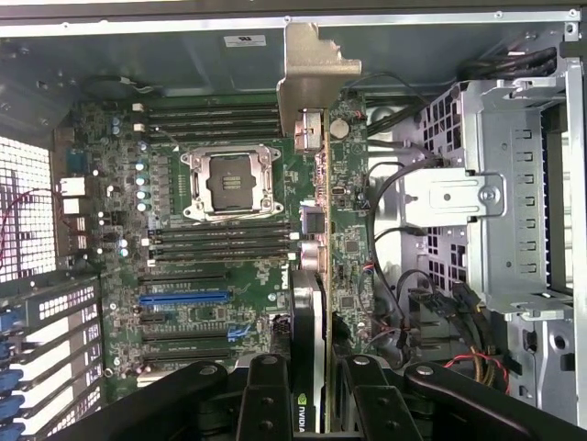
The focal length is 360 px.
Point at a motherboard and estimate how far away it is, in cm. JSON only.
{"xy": [206, 209], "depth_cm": 36.8}
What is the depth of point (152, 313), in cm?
37.4
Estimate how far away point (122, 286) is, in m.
0.374
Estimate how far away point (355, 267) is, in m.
0.381
